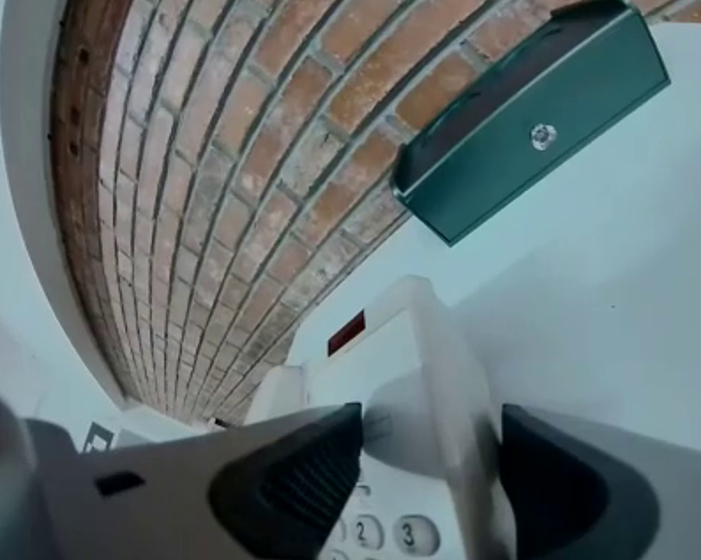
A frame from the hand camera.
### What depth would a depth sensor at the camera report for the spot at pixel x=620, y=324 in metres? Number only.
0.083

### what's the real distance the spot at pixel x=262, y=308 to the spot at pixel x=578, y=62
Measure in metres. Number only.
0.656

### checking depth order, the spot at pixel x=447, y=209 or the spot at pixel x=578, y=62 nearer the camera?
spot at pixel x=578, y=62

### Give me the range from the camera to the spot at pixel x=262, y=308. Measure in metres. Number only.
0.622

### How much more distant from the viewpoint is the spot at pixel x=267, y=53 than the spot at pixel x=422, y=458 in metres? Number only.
0.201

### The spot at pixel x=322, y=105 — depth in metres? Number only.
0.306

